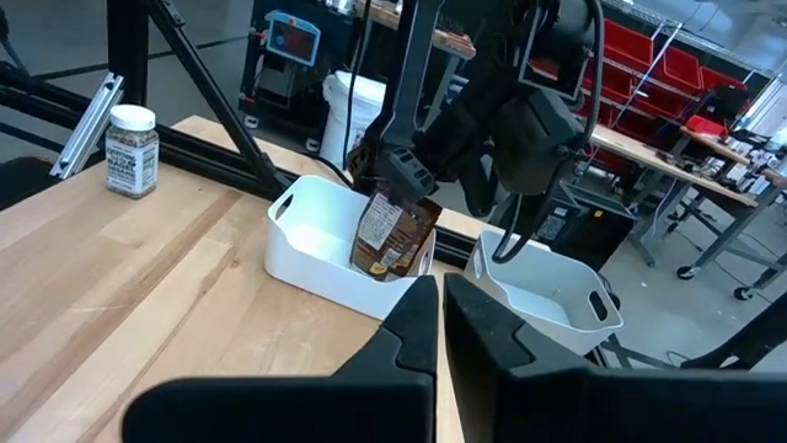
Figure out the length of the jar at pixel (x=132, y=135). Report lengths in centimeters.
approx. 11.0 centimeters
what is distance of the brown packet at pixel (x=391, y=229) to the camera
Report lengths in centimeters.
approx. 44.8 centimeters
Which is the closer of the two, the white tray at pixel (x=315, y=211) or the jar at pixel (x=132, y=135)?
the jar
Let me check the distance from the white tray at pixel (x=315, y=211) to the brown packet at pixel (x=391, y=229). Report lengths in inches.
approx. 6.5 inches
